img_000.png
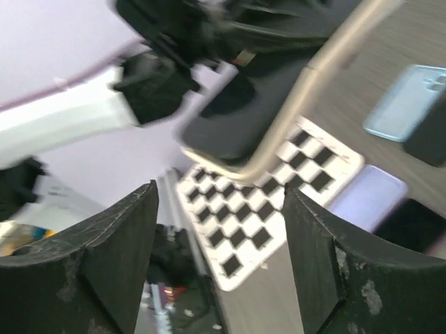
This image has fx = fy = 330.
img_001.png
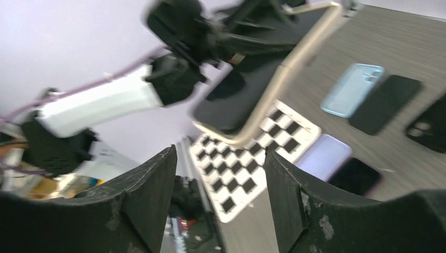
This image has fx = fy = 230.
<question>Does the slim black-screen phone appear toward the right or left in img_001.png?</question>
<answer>Right</answer>
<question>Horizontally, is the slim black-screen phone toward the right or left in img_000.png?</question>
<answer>Right</answer>
